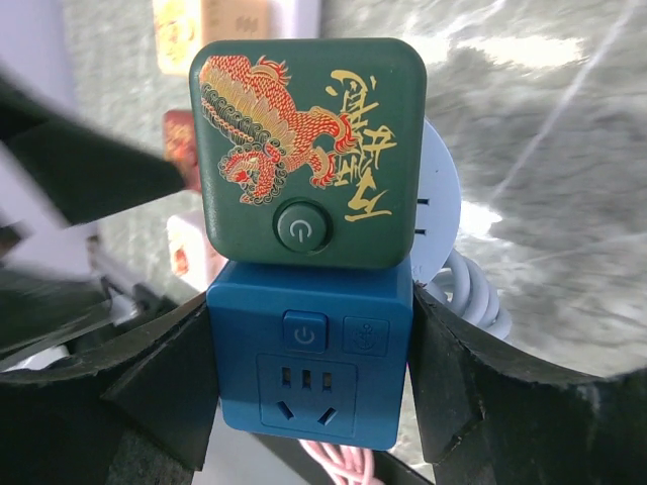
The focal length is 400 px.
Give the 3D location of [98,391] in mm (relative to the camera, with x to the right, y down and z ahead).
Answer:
(-39, 25, 65)

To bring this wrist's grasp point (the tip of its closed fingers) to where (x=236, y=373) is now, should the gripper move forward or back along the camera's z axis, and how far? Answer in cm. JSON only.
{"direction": "back", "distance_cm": 2.8}

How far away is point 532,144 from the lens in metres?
0.222

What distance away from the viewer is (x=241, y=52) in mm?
89

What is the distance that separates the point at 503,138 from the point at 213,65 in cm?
19.1

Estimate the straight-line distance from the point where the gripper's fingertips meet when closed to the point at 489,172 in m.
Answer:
0.150

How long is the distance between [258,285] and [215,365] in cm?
3.5

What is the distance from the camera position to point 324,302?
107 millimetres

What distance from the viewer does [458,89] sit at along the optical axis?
24.1 cm

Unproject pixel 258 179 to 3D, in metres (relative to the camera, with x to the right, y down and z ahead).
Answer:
(-0.018, -0.015, 0.099)

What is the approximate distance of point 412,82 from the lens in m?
0.087

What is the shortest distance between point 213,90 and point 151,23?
437 mm

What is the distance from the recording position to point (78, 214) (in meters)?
0.203

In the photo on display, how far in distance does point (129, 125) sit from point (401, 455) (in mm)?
513

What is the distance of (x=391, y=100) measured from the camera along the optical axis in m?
0.088

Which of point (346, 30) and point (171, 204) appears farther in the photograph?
point (171, 204)

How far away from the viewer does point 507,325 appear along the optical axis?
0.217m

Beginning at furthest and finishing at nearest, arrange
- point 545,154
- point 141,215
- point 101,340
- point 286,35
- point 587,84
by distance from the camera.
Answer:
1. point 141,215
2. point 101,340
3. point 286,35
4. point 545,154
5. point 587,84

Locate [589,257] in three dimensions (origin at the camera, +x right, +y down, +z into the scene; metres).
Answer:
(0.143, 0.009, 0.217)

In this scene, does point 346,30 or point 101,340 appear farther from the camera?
point 101,340

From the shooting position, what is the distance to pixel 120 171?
0.629 feet

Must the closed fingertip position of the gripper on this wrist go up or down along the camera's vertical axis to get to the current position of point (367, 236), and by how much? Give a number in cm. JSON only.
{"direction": "up", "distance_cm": 1.9}

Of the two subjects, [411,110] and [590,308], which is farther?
[590,308]

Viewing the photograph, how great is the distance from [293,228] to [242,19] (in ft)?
0.733

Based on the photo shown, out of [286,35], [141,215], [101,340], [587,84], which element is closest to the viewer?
[587,84]

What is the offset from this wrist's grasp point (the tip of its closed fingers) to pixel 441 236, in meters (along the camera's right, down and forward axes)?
(0.049, -0.020, 0.010)

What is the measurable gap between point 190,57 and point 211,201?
20.2 cm
